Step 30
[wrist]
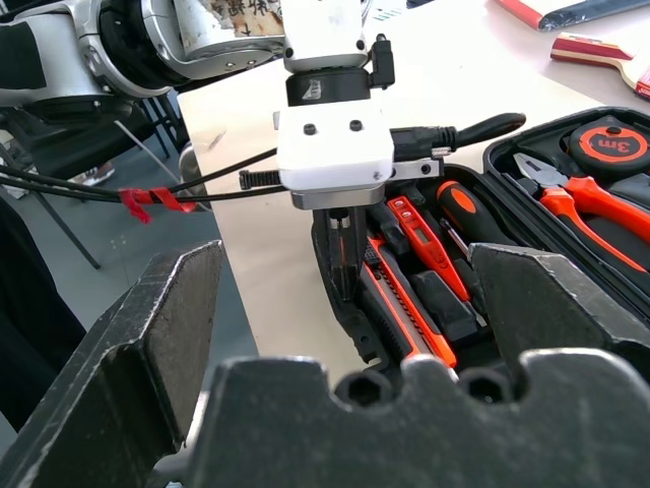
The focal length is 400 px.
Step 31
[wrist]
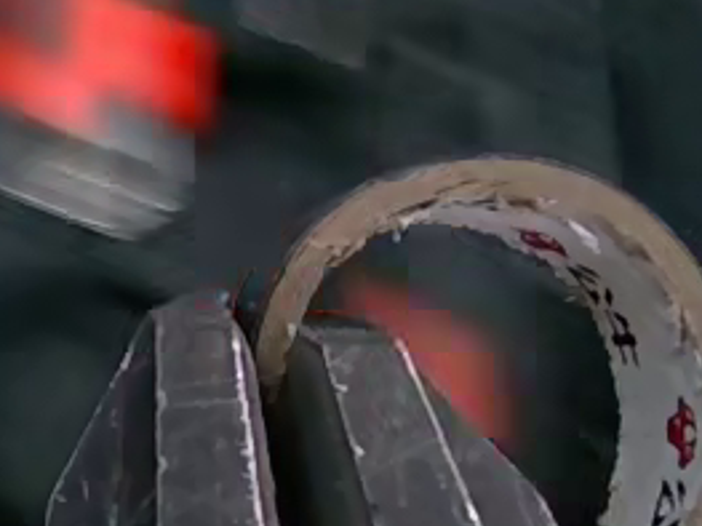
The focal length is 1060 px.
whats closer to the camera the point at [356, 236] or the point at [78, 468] point at [78, 468]
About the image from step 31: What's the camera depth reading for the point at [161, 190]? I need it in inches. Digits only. 6.6
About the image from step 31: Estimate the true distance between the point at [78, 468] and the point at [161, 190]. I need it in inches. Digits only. 3.9
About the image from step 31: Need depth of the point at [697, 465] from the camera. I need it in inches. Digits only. 4.3
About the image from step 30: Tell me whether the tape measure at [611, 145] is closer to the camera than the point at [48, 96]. No
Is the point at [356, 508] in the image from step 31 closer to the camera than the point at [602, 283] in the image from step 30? Yes
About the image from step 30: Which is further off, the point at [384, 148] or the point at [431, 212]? point at [431, 212]
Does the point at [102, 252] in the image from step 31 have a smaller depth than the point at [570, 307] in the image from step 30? No
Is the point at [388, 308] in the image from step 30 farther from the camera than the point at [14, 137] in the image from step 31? Yes
